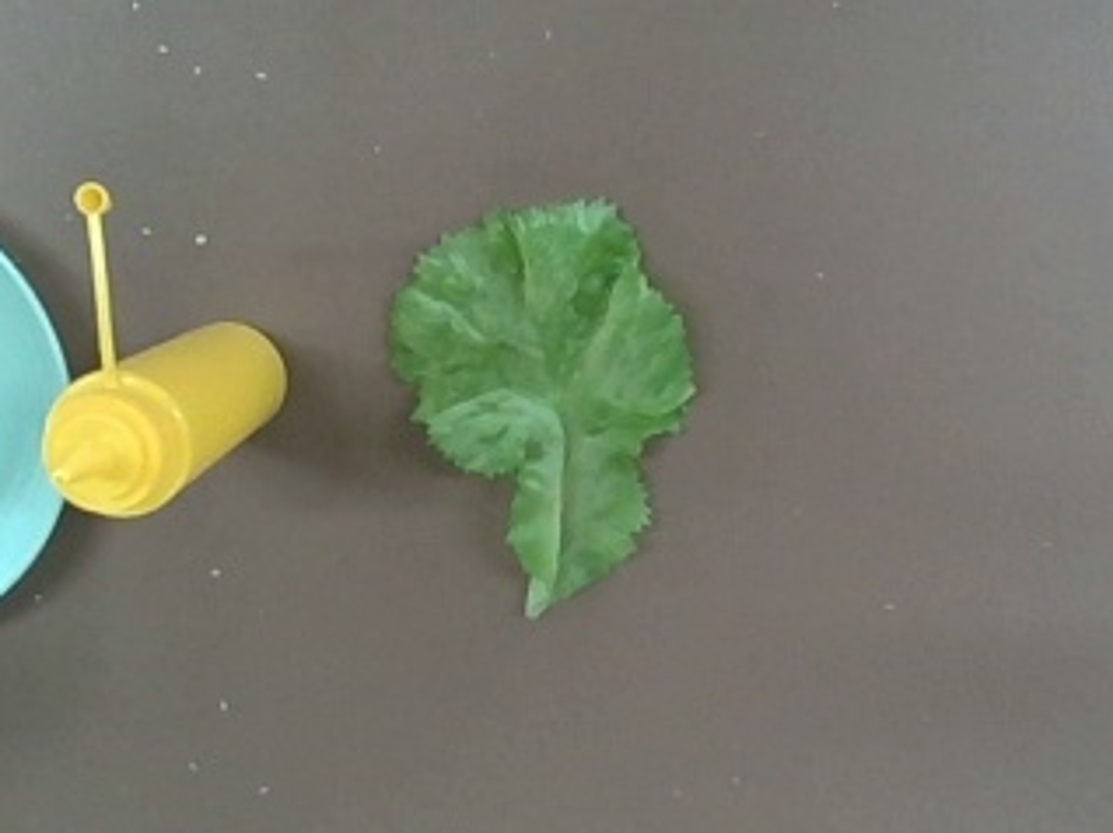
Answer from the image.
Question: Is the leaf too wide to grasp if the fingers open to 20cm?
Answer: No

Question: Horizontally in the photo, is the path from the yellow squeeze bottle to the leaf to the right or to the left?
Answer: Right

